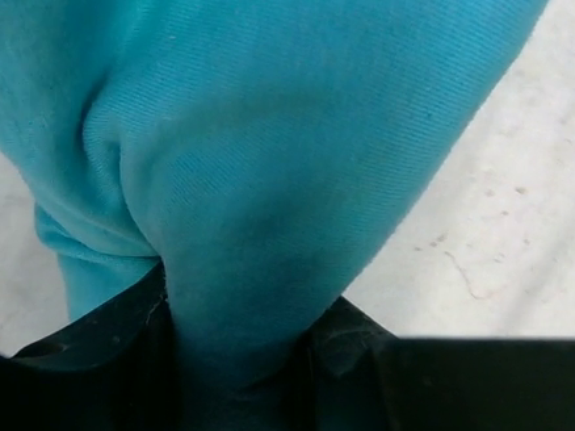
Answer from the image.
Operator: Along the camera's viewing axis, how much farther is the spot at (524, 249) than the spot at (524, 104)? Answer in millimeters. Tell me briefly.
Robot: Looks like 30 millimetres.
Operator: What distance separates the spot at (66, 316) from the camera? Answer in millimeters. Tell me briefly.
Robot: Approximately 164 millimetres.
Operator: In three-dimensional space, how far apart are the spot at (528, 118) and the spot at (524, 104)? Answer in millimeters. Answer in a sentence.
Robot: They're about 6 millimetres apart.
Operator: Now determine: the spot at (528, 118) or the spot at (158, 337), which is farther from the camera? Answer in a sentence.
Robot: The spot at (528, 118) is more distant.
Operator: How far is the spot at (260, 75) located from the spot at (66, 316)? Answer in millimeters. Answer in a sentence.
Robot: It comes to 124 millimetres.
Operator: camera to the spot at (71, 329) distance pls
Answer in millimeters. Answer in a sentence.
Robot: It's 86 millimetres away.
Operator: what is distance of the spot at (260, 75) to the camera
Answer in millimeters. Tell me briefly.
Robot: Roughly 76 millimetres from the viewpoint.
